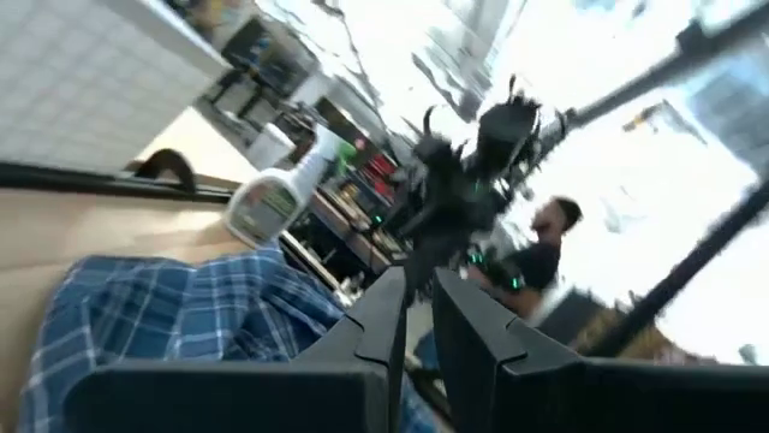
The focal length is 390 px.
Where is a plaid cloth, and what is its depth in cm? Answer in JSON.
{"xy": [233, 308], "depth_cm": 30.1}
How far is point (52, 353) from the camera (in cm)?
22.9
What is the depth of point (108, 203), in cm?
47.1
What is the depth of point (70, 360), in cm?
22.7
